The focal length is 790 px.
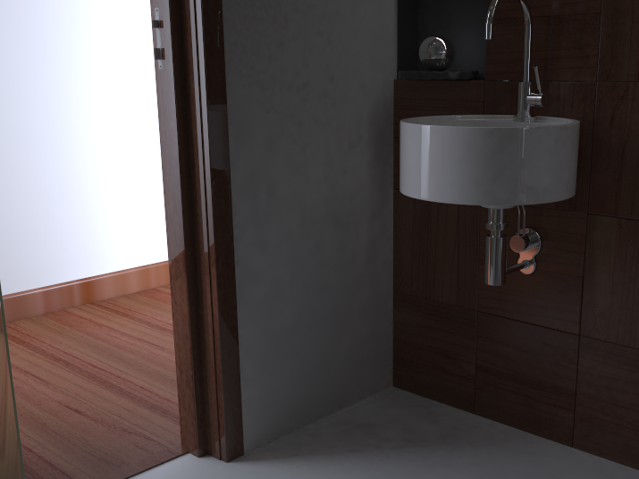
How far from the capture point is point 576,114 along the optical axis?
191cm

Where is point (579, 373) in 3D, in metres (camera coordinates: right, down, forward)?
(0.67, 0.35, 2.01)

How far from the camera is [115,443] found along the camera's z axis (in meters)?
2.16

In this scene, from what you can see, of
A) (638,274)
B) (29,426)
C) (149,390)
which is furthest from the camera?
(149,390)

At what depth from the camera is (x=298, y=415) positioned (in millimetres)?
2215

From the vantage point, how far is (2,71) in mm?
3113

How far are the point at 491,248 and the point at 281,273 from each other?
55 centimetres

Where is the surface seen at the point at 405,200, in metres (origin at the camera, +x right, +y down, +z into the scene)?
(0.25, -0.11, 2.34)

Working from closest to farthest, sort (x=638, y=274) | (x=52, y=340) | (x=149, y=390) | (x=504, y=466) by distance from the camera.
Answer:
(x=638, y=274), (x=504, y=466), (x=149, y=390), (x=52, y=340)

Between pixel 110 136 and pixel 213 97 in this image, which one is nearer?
pixel 213 97

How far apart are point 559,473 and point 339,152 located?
1.02 metres

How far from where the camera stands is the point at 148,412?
2356mm

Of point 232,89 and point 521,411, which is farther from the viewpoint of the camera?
point 521,411

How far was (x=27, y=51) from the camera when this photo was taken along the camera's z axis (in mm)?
3168

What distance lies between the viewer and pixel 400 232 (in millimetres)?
2372

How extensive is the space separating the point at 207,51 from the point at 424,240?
851 mm

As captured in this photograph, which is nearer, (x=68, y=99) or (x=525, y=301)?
(x=525, y=301)

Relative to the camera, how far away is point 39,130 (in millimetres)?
3244

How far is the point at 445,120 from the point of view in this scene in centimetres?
202

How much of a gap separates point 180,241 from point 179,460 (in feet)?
1.90

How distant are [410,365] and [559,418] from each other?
0.51m

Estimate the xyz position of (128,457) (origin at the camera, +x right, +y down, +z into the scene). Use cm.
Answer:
(-50, 57, 208)

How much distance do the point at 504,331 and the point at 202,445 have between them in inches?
34.2
